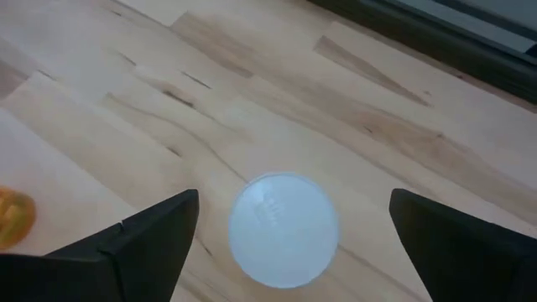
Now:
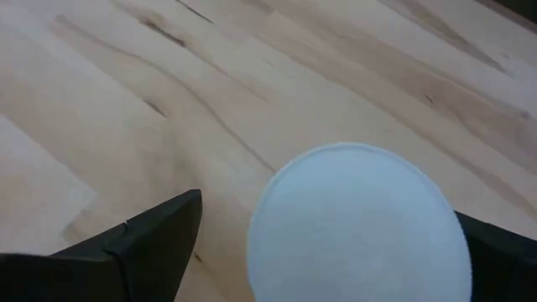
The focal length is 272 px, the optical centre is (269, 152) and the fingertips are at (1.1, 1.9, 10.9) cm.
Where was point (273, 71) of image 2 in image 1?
[253, 119]
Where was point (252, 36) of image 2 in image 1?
[239, 95]
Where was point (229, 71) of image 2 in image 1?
[223, 122]
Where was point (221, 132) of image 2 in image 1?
[219, 164]
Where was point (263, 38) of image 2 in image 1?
[246, 95]
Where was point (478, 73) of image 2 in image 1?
[406, 107]
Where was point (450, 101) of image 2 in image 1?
[385, 131]
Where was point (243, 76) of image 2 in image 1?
[233, 124]
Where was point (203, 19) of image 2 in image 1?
[204, 86]
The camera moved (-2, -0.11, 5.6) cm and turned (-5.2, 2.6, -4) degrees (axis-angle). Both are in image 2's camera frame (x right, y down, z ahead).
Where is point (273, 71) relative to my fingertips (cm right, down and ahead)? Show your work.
In image 1: (253, 119)
Lens distortion: small
With the camera's turn undone = (253, 119) rotated by (5.2, -2.6, 4) degrees = (243, 92)
Parallax in x = 243 - 273 = -30 px
Pixels from centre = 243 - 269 = -26 px
Depth = (focal length * move right - pixels from centre * move ahead) / parallax = (272 * (-2) - (-26) * 5.6) / (-30) = (-544 - (-145.6)) / (-30) = -398.4 / (-30) = 13.3 cm
Right of the camera = (x - centre x) * depth / focal length = (273 - 269) * 13.3 / 272 = 0.2 cm
Down from the camera = (y - centre y) * depth / focal length = (71 - 152) * 13.3 / 272 = -4.0 cm
From the fingertips = (right, down, depth) - fingertips = (0.2, -4.0, 13.3) - (1.1, 1.9, 10.9) = (-0.9, -5.9, 2.4) cm
Between the fingers? no
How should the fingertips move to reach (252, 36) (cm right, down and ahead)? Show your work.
In image 1: (239, 95)
Lens distortion: small
With the camera's turn undone = (239, 95) rotated by (5.2, -2.6, 4) degrees = (231, 66)
Parallax in y = 66 - 36 = 30 px
Pixels from centre = 66 - 152 = -86 px
Depth = (focal length * move down - pixels from centre * move ahead) / parallax = (272 * (-0.11) - (-86) * 5.6) / 30 = (-29.92 - (-481.6)) / 30 = 451.68 / 30 = 15.1 cm
Right of the camera = (x - centre x) * depth / focal length = (252 - 269) * 15.1 / 272 = -0.9 cm
Down from the camera = (y - centre y) * depth / focal length = (36 - 152) * 15.1 / 272 = -6.4 cm
From the fingertips = (right, down, depth) - fingertips = (-0.9, -6.4, 15.1) - (1.1, 1.9, 10.9) = (-2.0, -8.3, 4.2) cm
Between the fingers? no
